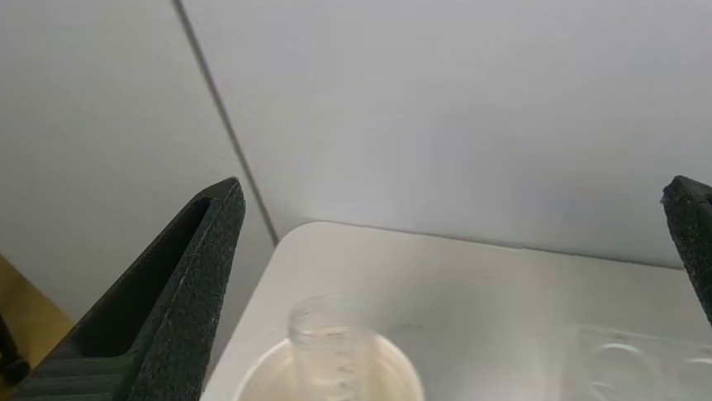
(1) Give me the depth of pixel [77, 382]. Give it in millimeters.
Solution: 74 millimeters
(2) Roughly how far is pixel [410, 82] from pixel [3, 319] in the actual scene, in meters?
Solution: 1.390 meters
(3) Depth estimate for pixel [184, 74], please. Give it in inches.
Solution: 13.9 inches
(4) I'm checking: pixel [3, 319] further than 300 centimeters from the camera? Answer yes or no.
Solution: No
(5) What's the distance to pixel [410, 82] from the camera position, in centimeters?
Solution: 30.2 centimeters
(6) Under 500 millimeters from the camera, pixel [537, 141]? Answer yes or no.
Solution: Yes
